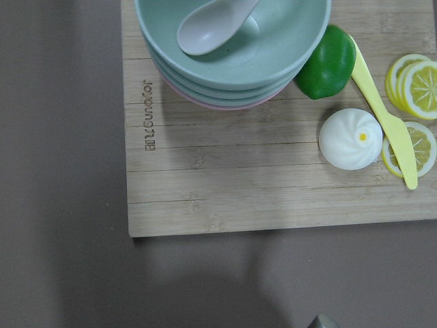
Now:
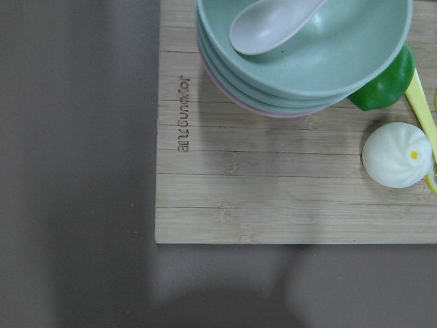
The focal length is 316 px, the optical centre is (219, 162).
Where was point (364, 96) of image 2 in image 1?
[312, 86]
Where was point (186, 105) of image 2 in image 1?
[150, 107]
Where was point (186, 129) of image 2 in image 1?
[152, 129]
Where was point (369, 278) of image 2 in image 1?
[338, 259]
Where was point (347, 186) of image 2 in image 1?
[307, 172]
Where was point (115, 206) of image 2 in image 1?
[91, 205]
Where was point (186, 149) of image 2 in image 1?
[153, 147]
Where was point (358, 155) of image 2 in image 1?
[315, 142]
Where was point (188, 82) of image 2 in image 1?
[151, 85]
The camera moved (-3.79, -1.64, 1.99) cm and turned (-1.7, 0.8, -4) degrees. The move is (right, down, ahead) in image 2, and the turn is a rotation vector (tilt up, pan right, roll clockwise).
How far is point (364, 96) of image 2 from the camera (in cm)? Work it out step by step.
Same point in image 1: (312, 86)
Lens distortion: small
Without the rotation = (312, 86) rotated by (1.7, -0.8, 4) degrees = (313, 83)
Parallax in x = 313 - 364 = -51 px
Pixels from centre = 313 - 219 = 94 px
Depth = (focal length × move right - pixels from centre × move ahead) / parallax = (316 × (-3.79) - 94 × 1.99) / (-51) = (-1197.64 - 187.06) / (-51) = -1384.7 / (-51) = 27.2 cm
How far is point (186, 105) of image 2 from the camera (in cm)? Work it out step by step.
Same point in image 1: (150, 107)
Lens distortion: small
Without the rotation = (150, 107) rotated by (1.7, -0.8, 4) degrees = (149, 92)
Parallax in x = 149 - 186 = -37 px
Pixels from centre = 149 - 219 = -70 px
Depth = (focal length × move right - pixels from centre × move ahead) / parallax = (316 × (-3.79) - (-70) × 1.99) / (-37) = (-1197.64 - (-139.3)) / (-37) = -1058.34 / (-37) = 28.6 cm
